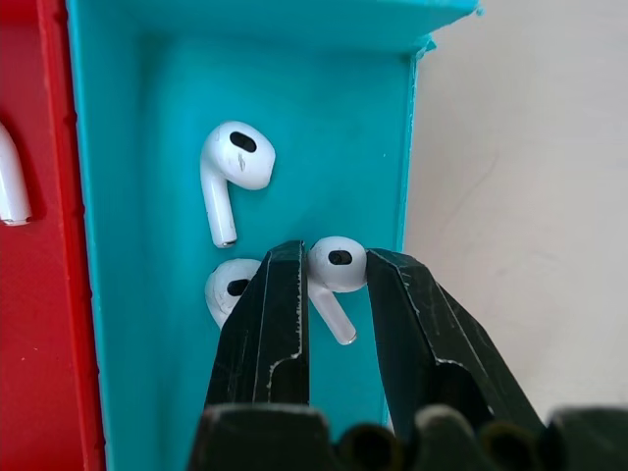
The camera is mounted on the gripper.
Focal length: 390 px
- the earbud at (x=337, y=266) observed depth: 4.0 in
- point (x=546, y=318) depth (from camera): 5.0 in
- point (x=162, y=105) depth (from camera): 3.9 in
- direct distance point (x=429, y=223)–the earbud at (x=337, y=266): 1.3 in
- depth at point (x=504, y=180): 4.5 in
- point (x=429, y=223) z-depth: 4.5 in
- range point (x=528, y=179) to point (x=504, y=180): 0.3 in
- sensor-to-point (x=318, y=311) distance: 4.3 in
